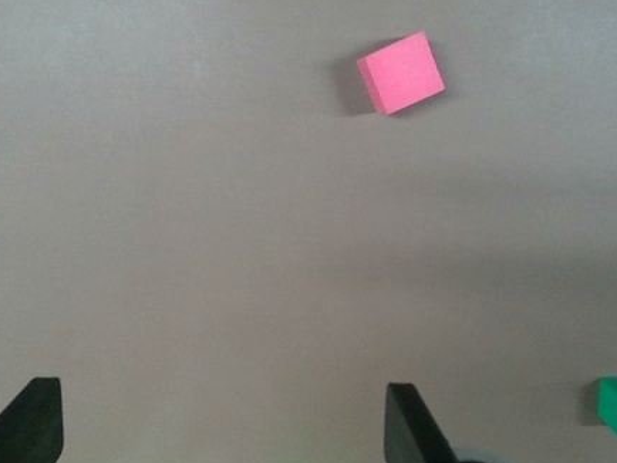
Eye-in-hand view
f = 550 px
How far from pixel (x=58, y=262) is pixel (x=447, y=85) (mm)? 476 millimeters.
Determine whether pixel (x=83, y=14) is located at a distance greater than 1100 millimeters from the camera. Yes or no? No.
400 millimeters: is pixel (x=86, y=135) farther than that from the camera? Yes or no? Yes.
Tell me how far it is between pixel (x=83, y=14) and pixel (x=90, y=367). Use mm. 408 millimeters.
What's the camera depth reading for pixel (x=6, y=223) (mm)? 606 millimeters.
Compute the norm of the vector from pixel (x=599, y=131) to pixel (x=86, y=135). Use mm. 552 millimeters.
